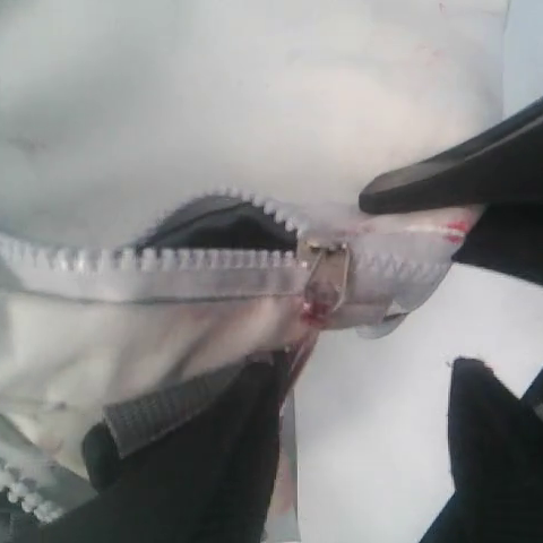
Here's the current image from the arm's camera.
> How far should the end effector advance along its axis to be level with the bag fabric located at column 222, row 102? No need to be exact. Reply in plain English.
17cm ahead.
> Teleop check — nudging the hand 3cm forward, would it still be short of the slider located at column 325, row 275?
no
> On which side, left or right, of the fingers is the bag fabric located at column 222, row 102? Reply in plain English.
Left, no doubt.
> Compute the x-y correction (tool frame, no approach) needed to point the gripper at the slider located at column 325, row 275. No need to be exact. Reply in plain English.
The offset is 1cm left and 2cm up.
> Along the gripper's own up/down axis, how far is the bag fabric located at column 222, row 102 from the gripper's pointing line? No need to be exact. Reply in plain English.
Jog 4cm up.
